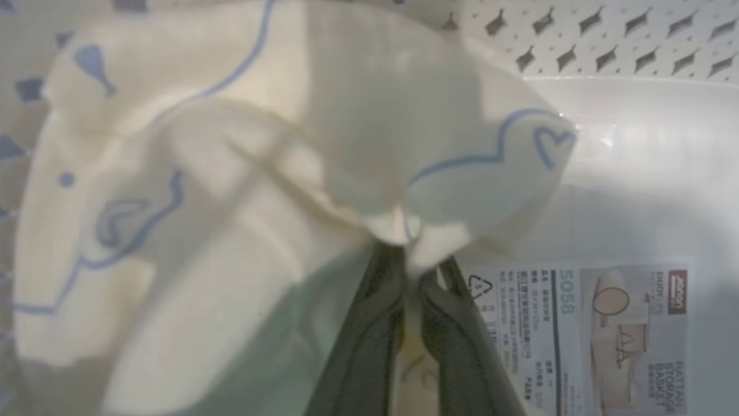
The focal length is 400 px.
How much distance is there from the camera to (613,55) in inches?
4.84

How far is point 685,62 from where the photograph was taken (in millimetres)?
121

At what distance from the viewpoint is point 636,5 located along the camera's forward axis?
0.103 metres

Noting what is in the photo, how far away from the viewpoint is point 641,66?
0.125m

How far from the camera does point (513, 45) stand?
0.123 meters
